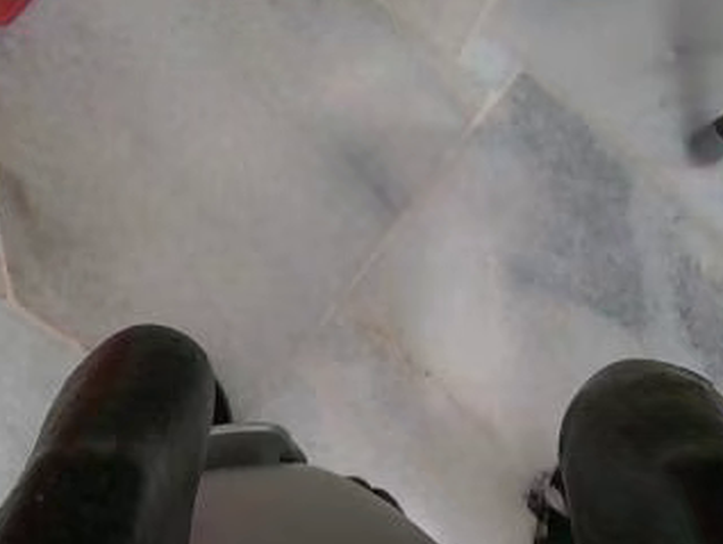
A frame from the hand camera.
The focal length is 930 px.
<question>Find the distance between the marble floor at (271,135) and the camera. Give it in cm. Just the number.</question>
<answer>63.9</answer>
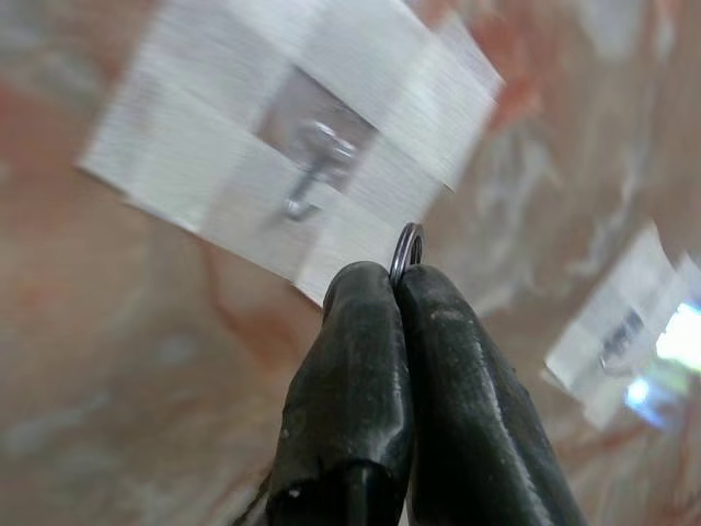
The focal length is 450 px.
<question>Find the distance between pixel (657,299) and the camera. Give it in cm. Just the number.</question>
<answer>25.4</answer>
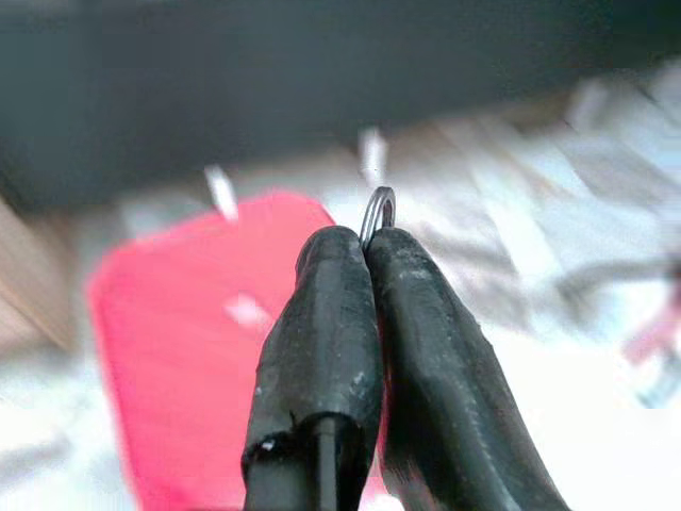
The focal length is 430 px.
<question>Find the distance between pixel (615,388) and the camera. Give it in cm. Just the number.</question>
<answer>83.2</answer>
